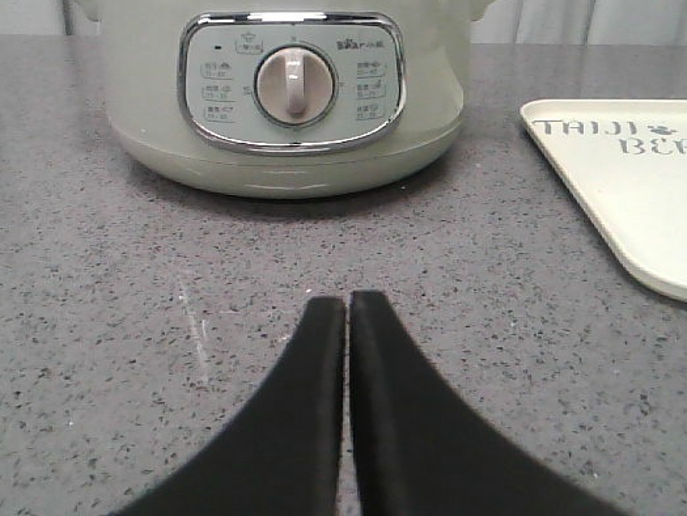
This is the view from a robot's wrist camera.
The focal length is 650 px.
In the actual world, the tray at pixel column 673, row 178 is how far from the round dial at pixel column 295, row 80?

26.5 cm

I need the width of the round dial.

3.9 cm

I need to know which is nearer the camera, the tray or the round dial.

The round dial

